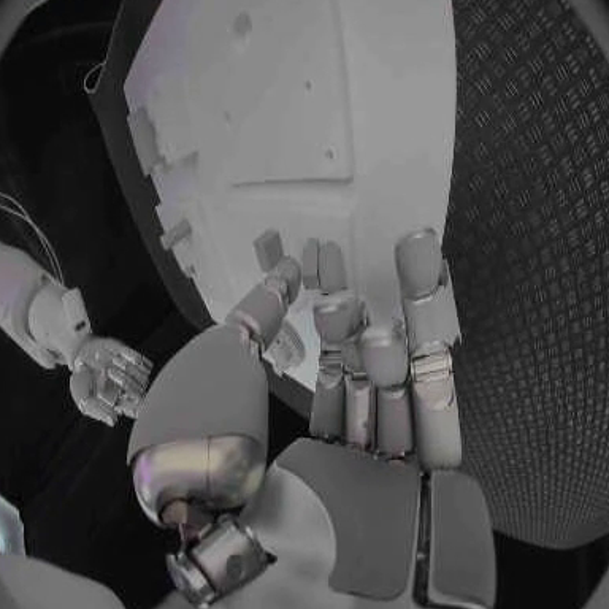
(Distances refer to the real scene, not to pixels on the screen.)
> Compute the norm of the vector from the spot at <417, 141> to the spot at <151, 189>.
38.9 cm.
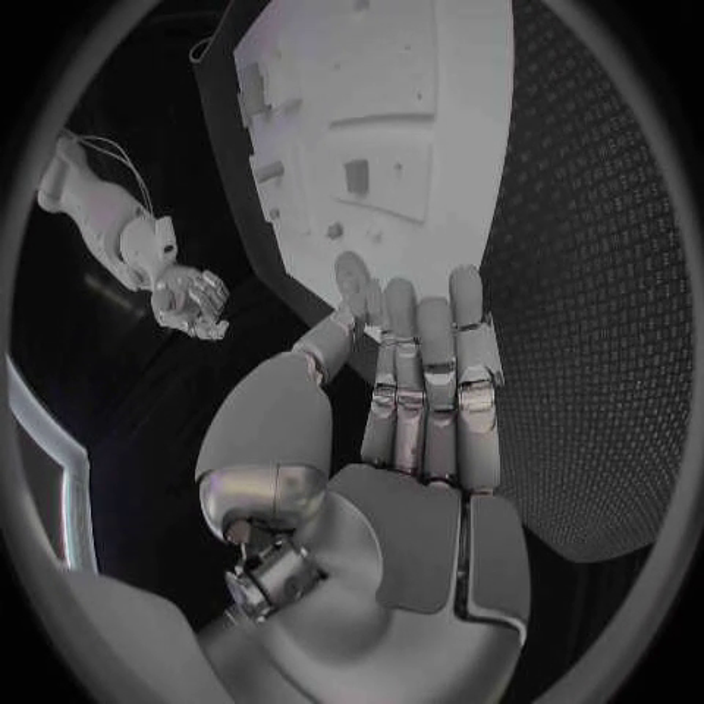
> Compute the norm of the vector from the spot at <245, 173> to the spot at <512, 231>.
47.2 cm.
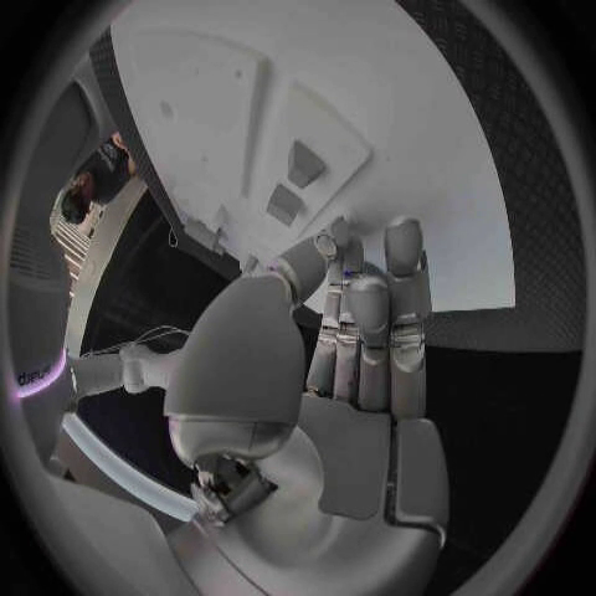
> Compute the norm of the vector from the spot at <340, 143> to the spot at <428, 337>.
27.4 cm.
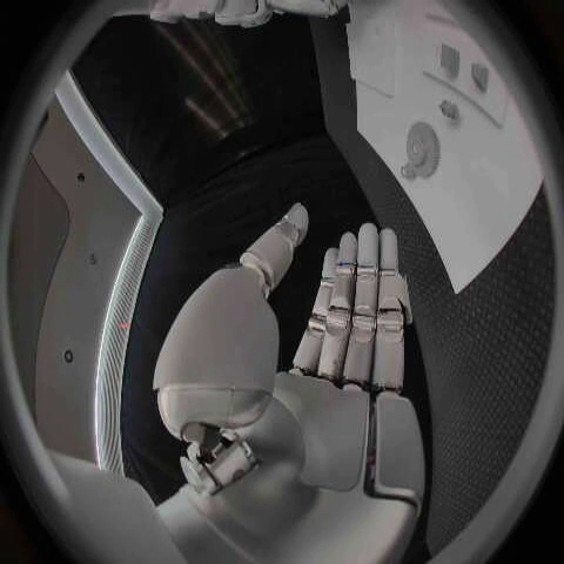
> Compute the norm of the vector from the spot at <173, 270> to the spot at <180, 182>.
78.0 cm.
